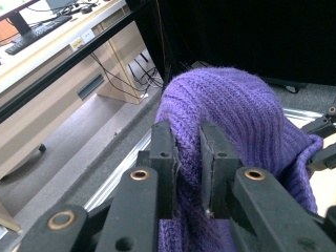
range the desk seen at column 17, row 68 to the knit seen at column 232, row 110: 1.26 m
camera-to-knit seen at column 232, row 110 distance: 0.13 m
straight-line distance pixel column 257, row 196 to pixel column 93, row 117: 1.86 m
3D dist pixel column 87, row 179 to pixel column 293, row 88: 1.38 m
